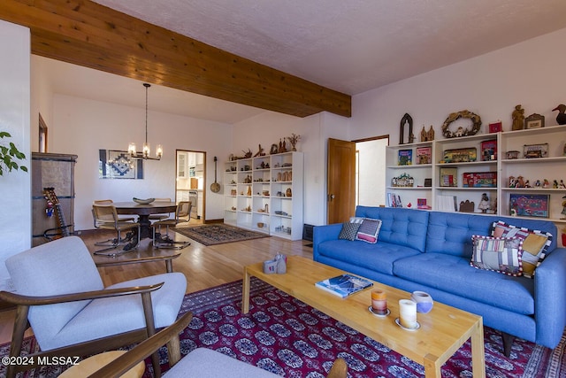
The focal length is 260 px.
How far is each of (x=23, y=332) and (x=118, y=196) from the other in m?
5.82

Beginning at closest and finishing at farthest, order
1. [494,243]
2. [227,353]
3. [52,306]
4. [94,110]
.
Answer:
[52,306] < [227,353] < [494,243] < [94,110]

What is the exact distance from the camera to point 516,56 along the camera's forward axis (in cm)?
341

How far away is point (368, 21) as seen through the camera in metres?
2.90

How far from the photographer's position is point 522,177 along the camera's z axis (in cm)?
337

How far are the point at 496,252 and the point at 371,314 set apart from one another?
134 cm

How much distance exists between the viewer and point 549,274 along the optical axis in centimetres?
161

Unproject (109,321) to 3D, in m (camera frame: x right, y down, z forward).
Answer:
(-0.91, 0.69, 1.38)

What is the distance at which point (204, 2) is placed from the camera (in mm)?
2596

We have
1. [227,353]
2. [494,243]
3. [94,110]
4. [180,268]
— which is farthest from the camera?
[94,110]

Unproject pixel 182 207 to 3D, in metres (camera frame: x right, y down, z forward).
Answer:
(-1.96, 0.36, 5.14)

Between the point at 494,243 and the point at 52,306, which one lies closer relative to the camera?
the point at 52,306

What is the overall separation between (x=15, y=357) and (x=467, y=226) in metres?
3.33

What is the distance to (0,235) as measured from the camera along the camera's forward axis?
229cm

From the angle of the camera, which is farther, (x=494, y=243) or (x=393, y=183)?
(x=393, y=183)

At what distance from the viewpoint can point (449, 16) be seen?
9.18 ft

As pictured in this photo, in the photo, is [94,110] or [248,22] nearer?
[248,22]

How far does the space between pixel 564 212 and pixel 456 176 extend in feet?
3.95

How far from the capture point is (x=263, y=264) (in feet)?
7.24

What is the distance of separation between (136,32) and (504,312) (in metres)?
4.16

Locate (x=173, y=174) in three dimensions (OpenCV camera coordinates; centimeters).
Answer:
(-295, -38, 712)

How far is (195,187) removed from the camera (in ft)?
29.9

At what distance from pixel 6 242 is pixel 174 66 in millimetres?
2398
